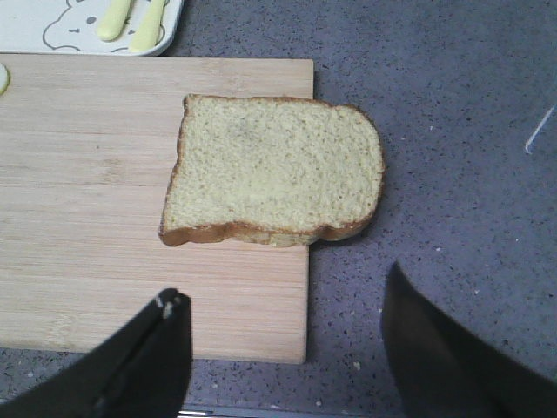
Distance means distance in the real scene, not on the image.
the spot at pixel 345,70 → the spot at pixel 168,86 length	15.1 centimetres
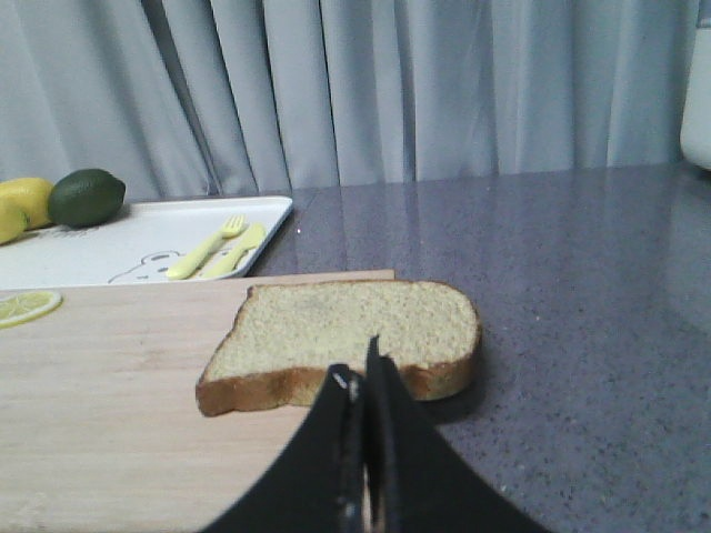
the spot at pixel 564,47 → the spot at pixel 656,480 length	57.4 centimetres
